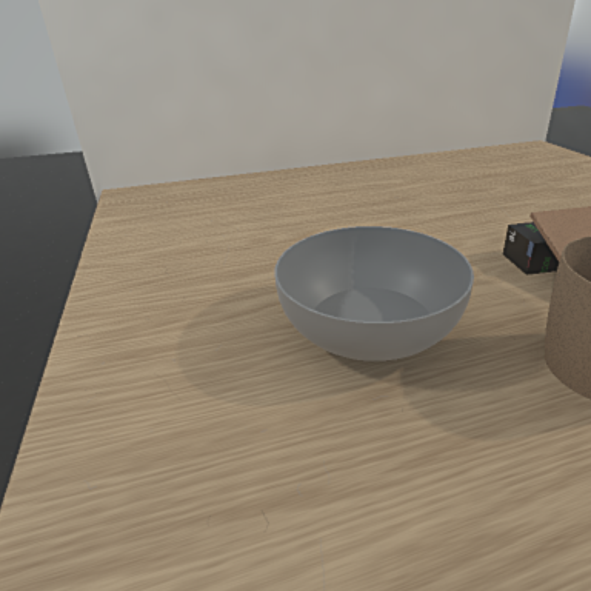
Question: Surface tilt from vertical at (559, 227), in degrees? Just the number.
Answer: 68

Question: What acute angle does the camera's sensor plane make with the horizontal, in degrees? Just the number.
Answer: 58

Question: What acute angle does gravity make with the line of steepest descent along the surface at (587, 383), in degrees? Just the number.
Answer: 9

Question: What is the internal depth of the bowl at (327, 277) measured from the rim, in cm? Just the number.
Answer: 4.8

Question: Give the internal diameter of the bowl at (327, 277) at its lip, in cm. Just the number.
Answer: 14.0

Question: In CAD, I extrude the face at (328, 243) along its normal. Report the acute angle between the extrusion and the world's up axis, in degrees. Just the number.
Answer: 84

